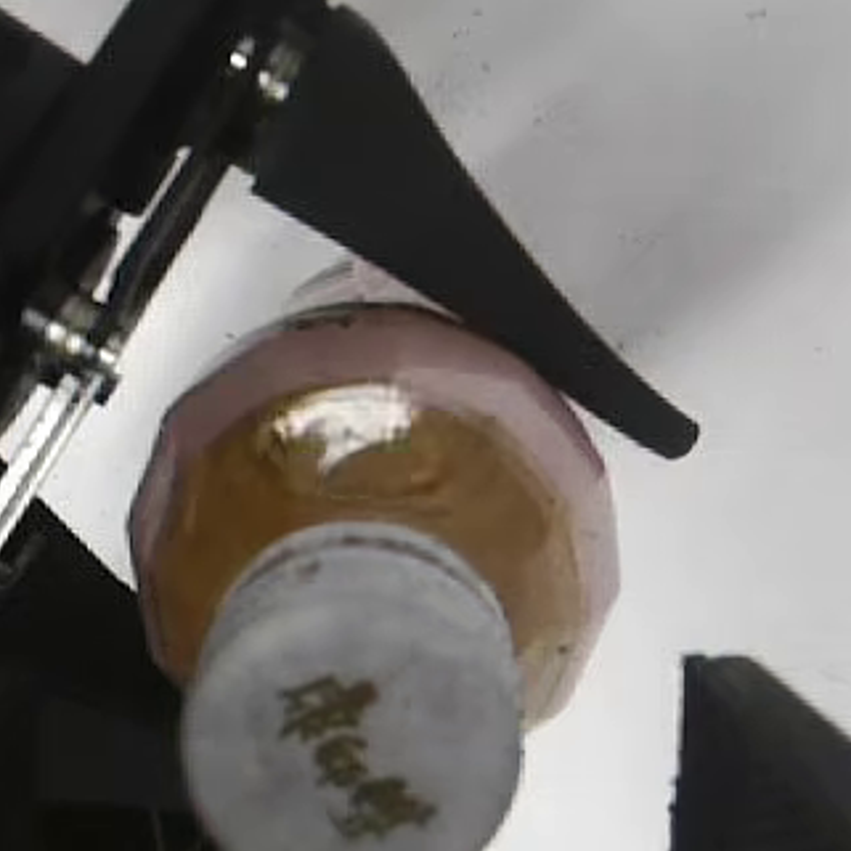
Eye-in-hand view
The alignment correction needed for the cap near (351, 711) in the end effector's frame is 0 cm to the left and 1 cm up.
